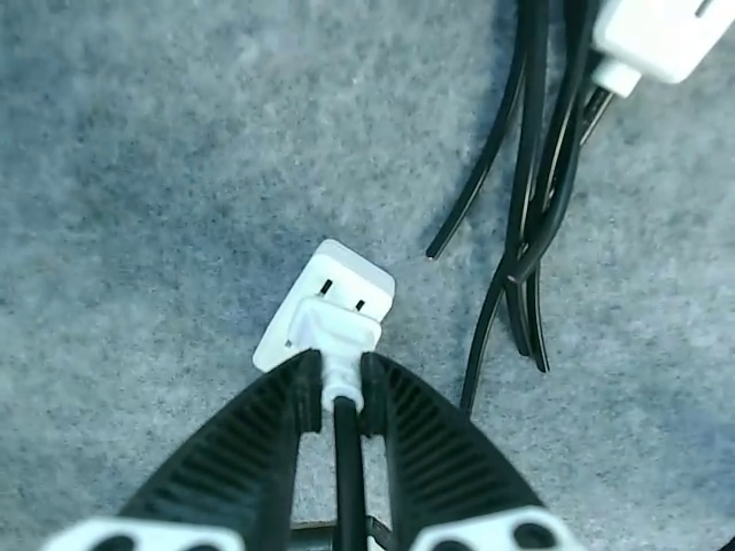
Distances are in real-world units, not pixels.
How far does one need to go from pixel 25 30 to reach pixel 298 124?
9.0 cm

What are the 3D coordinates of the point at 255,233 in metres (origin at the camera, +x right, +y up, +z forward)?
(-0.044, 0.015, 0.179)

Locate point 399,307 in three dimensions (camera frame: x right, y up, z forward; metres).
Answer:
(0.006, -0.011, 0.183)

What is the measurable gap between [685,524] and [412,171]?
17.1cm

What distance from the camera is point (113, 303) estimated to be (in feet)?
0.65

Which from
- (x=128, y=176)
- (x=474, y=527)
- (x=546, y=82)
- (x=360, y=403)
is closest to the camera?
(x=474, y=527)

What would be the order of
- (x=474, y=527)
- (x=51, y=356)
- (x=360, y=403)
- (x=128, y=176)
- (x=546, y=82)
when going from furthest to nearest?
(x=51, y=356) → (x=128, y=176) → (x=546, y=82) → (x=360, y=403) → (x=474, y=527)

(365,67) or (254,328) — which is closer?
(365,67)

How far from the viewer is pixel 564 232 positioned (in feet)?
0.55

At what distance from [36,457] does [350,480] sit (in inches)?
7.94

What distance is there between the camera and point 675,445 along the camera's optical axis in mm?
189

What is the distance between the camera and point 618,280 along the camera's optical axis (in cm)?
17.1

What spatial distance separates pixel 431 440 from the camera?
0.10m

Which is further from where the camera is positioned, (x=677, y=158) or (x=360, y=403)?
(x=677, y=158)

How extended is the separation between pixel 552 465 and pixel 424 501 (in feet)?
0.44

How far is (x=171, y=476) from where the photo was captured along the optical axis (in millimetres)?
86

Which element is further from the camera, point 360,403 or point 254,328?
point 254,328

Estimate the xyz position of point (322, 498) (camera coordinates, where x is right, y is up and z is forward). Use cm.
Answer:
(-2.5, -9.4, 21.8)

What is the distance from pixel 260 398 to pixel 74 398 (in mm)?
149

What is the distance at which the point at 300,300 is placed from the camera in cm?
17.5

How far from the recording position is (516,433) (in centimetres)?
19.6

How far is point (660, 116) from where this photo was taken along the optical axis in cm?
15.2

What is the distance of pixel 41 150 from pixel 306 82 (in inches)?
3.74
